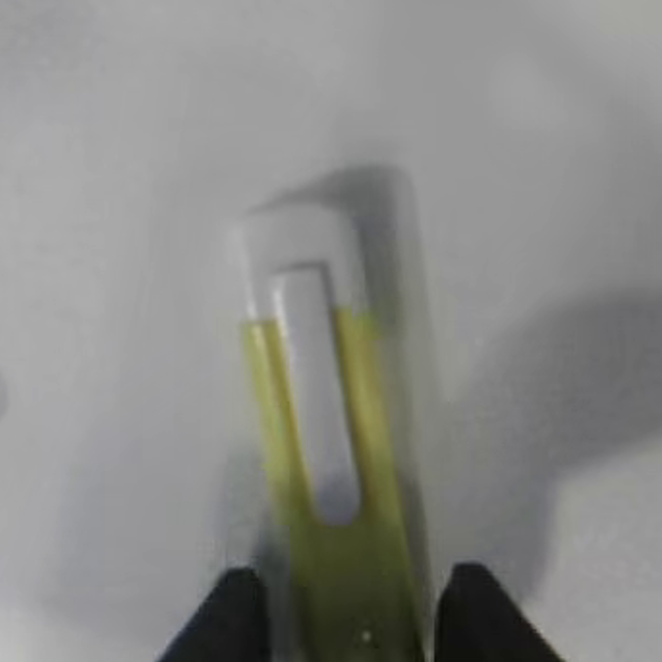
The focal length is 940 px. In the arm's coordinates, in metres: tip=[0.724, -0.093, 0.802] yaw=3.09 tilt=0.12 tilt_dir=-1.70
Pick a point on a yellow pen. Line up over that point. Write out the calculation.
Yellow pen: at (346, 606)
Spot straight below the gripper: (345, 595)
Gap right in the image ≈ 0.000 m
Gap up in the image ≈ 0.001 m
Image right, in the arm's axes = (cos(yaw), sin(yaw)) = (cos(3.09), sin(3.09)) = (-0.999, 0.052)
Image up, in the arm's axes = (-sin(yaw), cos(yaw)) = (-0.052, -0.999)
Move = gap right * image right + gap up * image up = 0.000 * (-0.999, 0.052) + 0.001 * (-0.052, -0.999) = (0.000, -0.001) m
New position = tip + move = (0.724, -0.093) + (0.000, -0.001) = (0.724, -0.094) m
Length of the move = sqrt(0.000^2 + (-0.001)^2) = 0.001 m
Lined up already (within 0.02 m)? 0.001 < 0.02, so yes
